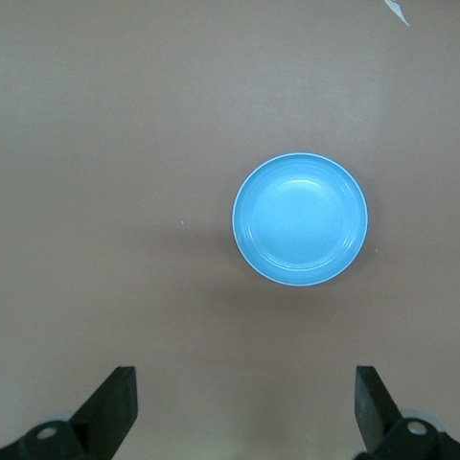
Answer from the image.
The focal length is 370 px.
How far must the jaws travel forward to reach the level of the blue plate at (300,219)?
A: 402 mm
B: 215 mm
A: 402 mm
Before grasping the blue plate, what lateral and vertical alignment move is needed?
A: 55 mm right, then 49 mm up
B: 55 mm left, then 49 mm down
C: 55 mm left, then 49 mm up
D: 55 mm right, then 49 mm down
A: 55 mm right, then 49 mm up
